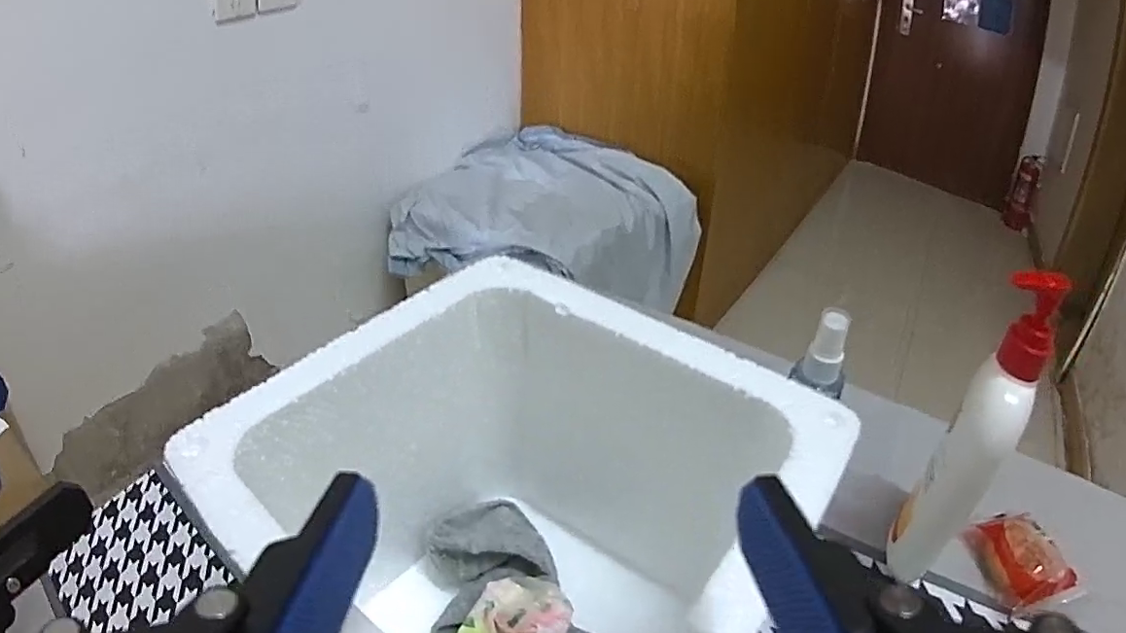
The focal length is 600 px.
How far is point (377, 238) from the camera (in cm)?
135.3
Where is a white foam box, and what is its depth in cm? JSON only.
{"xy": [637, 454], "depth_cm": 25.4}
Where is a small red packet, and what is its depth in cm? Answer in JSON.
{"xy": [1023, 563], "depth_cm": 26.9}
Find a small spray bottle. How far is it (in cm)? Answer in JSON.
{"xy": [824, 349], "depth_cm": 31.0}
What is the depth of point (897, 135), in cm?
308.0
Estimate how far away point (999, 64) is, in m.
2.468
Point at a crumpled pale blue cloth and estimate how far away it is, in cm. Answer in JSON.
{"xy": [546, 208], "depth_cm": 125.5}
